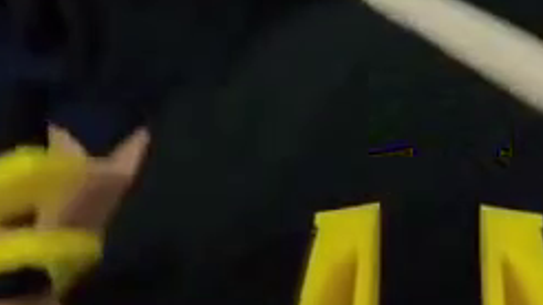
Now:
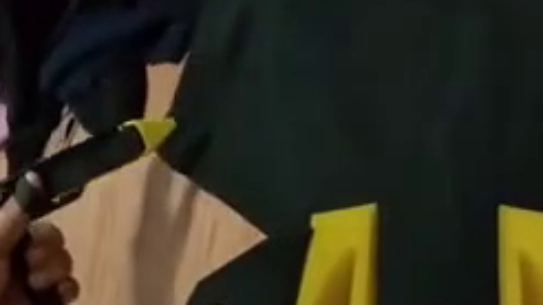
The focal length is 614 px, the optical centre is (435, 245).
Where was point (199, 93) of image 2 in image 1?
[158, 285]
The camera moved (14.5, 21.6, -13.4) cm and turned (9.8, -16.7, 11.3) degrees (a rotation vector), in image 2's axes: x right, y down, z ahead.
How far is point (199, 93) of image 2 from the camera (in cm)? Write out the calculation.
In image 1: (158, 285)
Lens distortion: too large to triangulate
Estimated depth ≈ 46.0 cm
